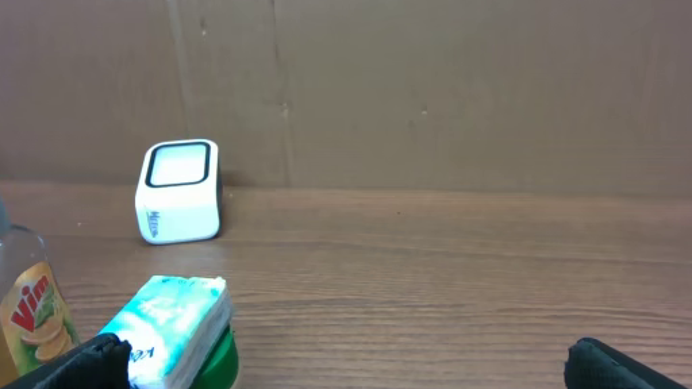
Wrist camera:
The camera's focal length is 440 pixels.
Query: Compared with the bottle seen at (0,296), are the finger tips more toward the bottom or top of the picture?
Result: bottom
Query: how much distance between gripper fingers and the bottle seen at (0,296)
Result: 26.1 centimeters
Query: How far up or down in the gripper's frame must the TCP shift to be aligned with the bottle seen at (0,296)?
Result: down by 8.5 centimeters
